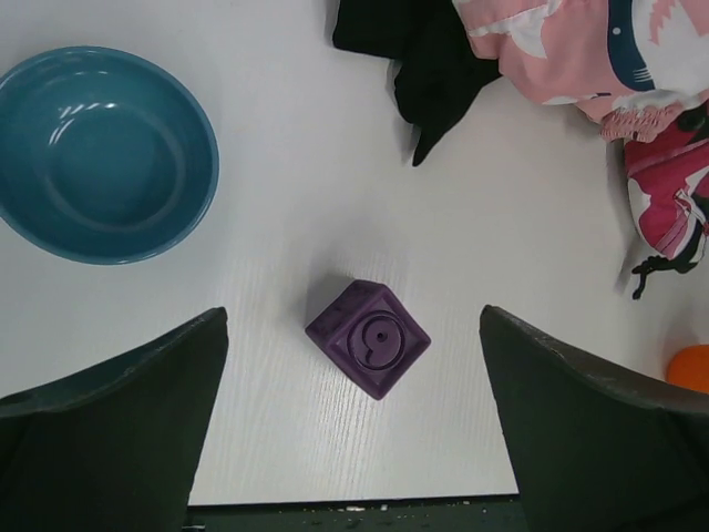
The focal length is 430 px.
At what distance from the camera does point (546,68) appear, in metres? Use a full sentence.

The range from the camera to point (546,68) is 0.289 metres.

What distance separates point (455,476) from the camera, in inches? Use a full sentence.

The estimated depth of point (455,476) from the camera is 14.2 inches.

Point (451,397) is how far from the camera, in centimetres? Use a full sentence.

Point (451,397) appears at a camera distance of 35.9 centimetres.

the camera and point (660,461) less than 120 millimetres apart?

yes

